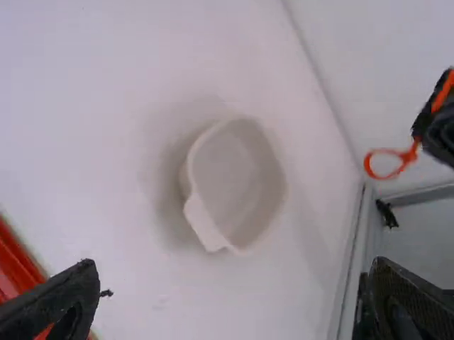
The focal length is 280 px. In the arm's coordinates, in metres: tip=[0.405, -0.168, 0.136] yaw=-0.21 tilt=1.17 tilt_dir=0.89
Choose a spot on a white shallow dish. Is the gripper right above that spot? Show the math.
White shallow dish: pixel (232, 180)
Going straight down, the gripper lands at: (64, 299)
Offset right in the picture ~ 0.173 m
Offset up in the picture ~ 0.159 m
Picture right, in the arm's axes = (cos(yaw), sin(yaw)) = (cos(-0.21), sin(-0.21)) = (0.978, -0.208)
Picture up, in the arm's axes = (-sin(yaw), cos(yaw)) = (0.208, 0.978)
Move = offset right * picture right + offset up * picture up = 0.173 * (0.978, -0.208) + 0.159 * (0.208, 0.978) = (0.202, 0.120) m
New position = tip + move = (0.405, -0.168) + (0.202, 0.120) = (0.607, -0.048) m
Length of the move = sqrt(0.202**2 + 0.120**2) = 0.235 m
Lined up (within 0.02 m)? 0.235 >= 0.02, so no
